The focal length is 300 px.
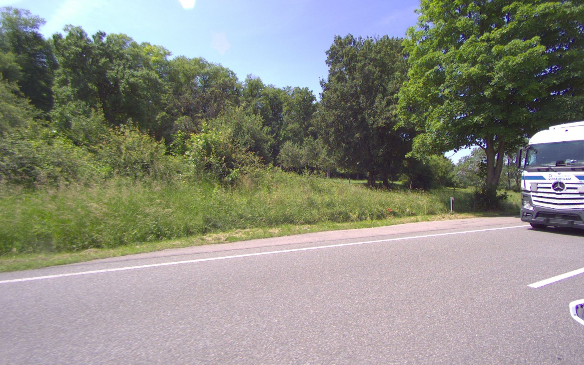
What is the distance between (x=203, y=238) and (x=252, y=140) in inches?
899

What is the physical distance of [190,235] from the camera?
8185 millimetres

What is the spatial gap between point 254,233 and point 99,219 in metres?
4.67

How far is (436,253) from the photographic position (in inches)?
261

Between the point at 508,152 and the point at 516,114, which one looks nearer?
the point at 516,114

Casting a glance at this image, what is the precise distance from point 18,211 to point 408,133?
28.5 meters

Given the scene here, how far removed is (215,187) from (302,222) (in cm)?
383

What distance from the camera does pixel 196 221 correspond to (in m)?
10.1

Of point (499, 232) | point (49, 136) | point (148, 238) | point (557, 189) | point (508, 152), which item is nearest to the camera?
point (148, 238)

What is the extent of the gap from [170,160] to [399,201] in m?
13.6

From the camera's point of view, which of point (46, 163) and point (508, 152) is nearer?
point (46, 163)

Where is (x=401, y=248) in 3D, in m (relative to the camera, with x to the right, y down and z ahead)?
(2.55, 1.44, 7.09)

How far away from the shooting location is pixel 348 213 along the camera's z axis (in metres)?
14.8

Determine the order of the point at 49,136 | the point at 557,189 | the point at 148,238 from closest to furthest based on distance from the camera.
the point at 148,238, the point at 557,189, the point at 49,136

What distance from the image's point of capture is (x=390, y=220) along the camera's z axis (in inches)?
501

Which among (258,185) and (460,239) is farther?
(258,185)

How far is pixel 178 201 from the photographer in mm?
10845

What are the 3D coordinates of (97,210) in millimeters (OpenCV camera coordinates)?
(-5842, 741, 8885)

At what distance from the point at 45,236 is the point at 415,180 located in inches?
1653

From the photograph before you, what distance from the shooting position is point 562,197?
11.0m

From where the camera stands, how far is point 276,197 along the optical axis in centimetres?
1318

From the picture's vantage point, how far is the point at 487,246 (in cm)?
740

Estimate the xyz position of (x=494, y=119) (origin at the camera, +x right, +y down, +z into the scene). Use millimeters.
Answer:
(12351, -3843, 18439)
